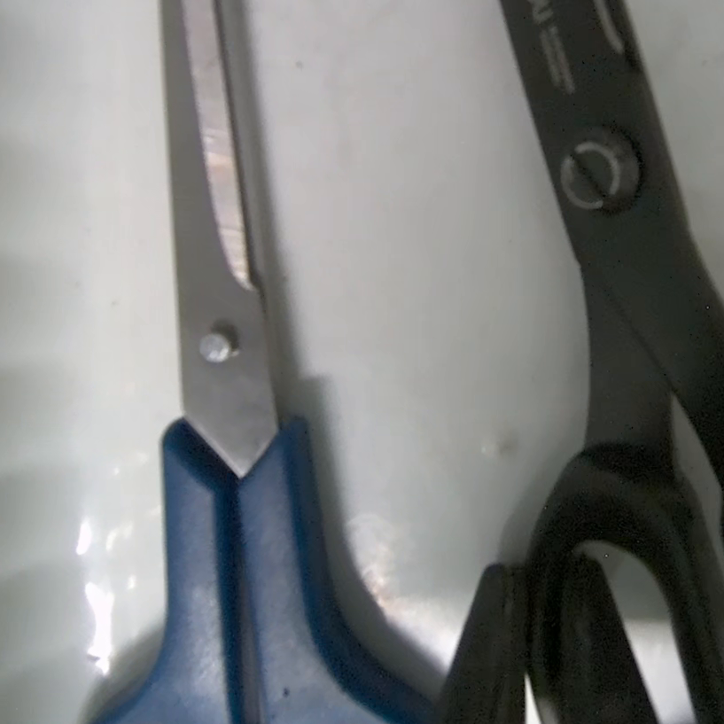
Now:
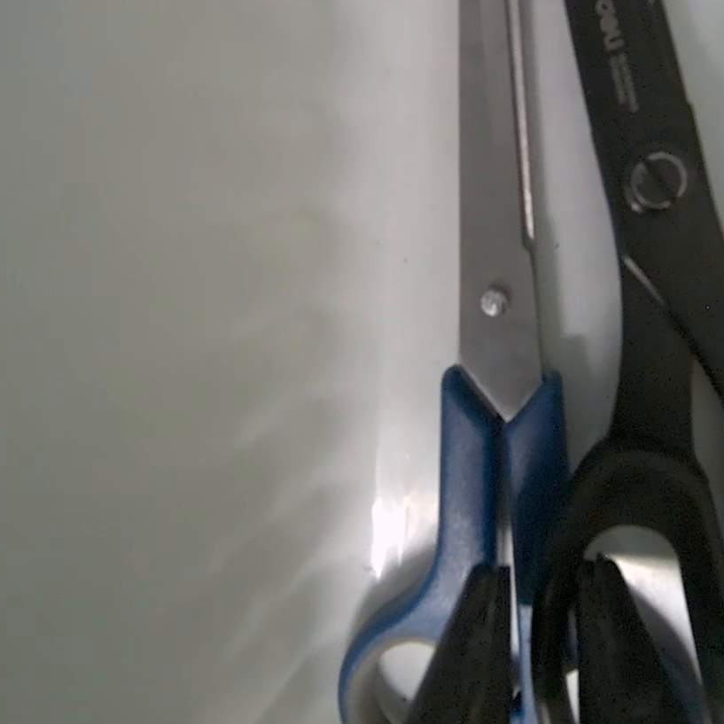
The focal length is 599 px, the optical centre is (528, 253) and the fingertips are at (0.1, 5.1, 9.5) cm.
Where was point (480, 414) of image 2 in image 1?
[209, 471]
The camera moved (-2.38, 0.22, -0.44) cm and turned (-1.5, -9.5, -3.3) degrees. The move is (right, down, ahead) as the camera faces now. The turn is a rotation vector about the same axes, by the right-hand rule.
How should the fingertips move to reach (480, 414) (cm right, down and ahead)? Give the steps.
Match in image 1: (209, 471)
Lens distortion: small
Corrected for the turn = (209, 471) rotated by (1.5, 9.5, 3.3) degrees = (319, 424)
Disparity in x = 319 − 480 = -161 px
Pixels from centre = 319 − 528 = -209 px
Depth = (focal length × move right − pixels from centre × move ahead) ÷ disparity = (599 × (-2.38) − (-209) × (-0.44)) ÷ (-161) = (-1425.62 − 91.96) ÷ (-161) = -1517.58 ÷ (-161) = 9.4 cm
Right of the camera = (x − centre x) × depth ÷ focal length = (480 − 528) × 9.4 ÷ 599 = -0.8 cm
Down from the camera = (y − centre y) × depth ÷ focal length = (414 − 253) × 9.4 ÷ 599 = 2.5 cm
From the fingertips = (right, down, depth) − fingertips = (-0.8, 2.5, 9.4) − (0.1, 5.1, 9.5) = (-0.9, -2.6, -0.1) cm
Between the fingers? no
